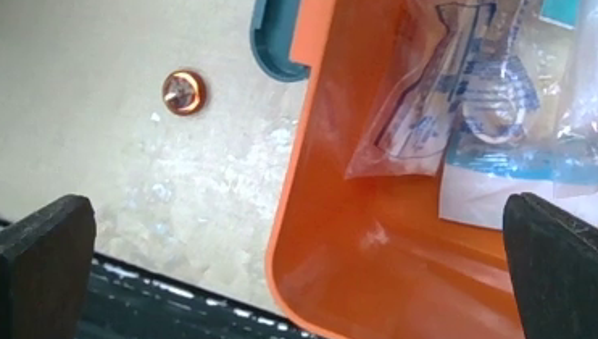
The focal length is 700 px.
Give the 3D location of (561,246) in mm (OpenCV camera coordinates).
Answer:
(44, 13, 117)

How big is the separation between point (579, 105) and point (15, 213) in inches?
14.60

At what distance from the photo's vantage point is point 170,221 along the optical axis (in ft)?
1.409

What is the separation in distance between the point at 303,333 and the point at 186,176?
114 mm

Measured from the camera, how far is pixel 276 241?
0.847ft

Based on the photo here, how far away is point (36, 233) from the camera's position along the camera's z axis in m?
0.120

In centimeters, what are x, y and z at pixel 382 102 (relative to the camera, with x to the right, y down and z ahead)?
(3.6, -2.9, 30.0)

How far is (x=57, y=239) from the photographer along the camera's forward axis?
128 mm

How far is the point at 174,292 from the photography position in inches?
17.10

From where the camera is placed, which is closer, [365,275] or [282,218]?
[282,218]

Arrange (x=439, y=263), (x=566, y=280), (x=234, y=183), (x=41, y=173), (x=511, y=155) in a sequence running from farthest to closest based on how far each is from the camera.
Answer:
(x=41, y=173)
(x=234, y=183)
(x=439, y=263)
(x=511, y=155)
(x=566, y=280)

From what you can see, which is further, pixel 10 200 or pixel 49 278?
pixel 10 200

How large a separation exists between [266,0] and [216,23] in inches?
5.34

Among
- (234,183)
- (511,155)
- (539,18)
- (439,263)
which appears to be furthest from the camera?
(234,183)

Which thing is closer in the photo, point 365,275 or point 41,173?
point 365,275

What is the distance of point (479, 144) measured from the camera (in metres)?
0.312

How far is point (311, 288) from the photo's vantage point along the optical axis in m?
0.278

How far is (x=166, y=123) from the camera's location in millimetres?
416

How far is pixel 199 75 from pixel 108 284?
0.152 m

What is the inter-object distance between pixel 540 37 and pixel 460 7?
3.7cm

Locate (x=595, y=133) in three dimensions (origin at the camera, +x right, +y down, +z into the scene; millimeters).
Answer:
(114, -14, 268)

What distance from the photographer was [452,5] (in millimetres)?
282

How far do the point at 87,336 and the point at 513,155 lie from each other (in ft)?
0.999
